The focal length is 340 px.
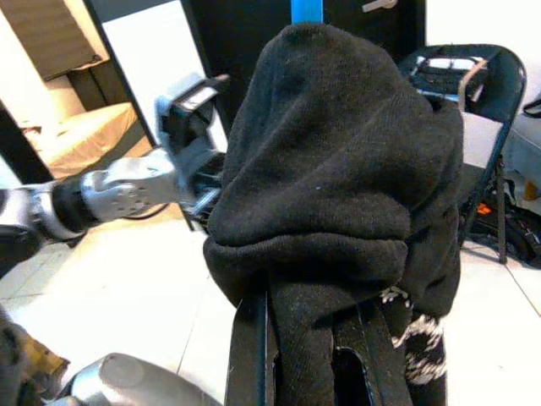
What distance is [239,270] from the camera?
0.08 meters

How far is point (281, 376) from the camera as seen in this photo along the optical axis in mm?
67

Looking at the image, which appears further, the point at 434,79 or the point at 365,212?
the point at 434,79

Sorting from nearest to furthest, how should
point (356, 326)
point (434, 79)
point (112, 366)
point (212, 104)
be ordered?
point (356, 326), point (212, 104), point (112, 366), point (434, 79)

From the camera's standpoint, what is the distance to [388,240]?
74mm

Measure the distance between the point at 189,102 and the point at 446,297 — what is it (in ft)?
0.74

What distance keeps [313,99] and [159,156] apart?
26.5 cm

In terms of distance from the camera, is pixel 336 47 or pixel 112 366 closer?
pixel 336 47

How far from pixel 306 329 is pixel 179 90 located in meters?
0.25

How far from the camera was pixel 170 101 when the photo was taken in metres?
0.27

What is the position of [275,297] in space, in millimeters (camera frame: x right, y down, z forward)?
(1, 21, 72)

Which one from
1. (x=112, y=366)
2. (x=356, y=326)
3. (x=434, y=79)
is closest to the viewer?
(x=356, y=326)

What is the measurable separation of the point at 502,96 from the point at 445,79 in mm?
140

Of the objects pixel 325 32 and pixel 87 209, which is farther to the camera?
pixel 87 209

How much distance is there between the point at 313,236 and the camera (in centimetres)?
7.1

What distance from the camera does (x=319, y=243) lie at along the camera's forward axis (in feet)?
0.23

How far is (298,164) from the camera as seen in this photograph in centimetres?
8.4

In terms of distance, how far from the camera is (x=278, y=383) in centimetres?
6.6

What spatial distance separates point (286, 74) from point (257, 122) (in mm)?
17

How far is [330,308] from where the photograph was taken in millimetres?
67

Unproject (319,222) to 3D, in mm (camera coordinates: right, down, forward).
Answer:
(10, 5, 72)

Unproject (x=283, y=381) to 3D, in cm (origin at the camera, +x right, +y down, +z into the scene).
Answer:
(0.2, 3.6, 6.6)

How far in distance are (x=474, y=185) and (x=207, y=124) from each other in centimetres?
82.6
